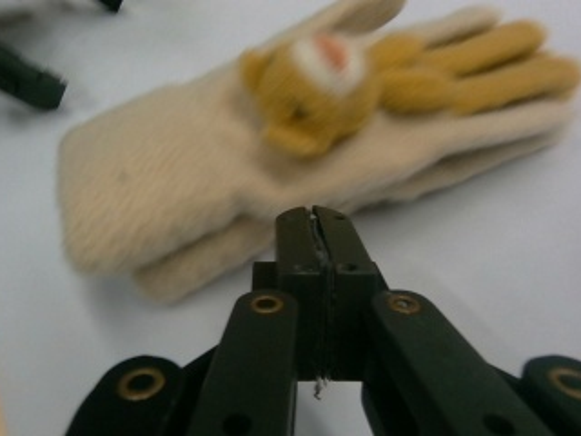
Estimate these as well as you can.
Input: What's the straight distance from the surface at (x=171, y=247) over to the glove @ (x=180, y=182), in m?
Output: approx. 0.02 m
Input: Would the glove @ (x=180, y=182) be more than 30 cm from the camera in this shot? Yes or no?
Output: no
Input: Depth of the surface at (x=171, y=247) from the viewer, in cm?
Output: approx. 13 cm
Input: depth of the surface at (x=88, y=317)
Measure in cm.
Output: approx. 14 cm
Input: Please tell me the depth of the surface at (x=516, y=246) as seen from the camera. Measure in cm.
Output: approx. 14 cm
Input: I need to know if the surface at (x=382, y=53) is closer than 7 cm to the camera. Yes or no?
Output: no
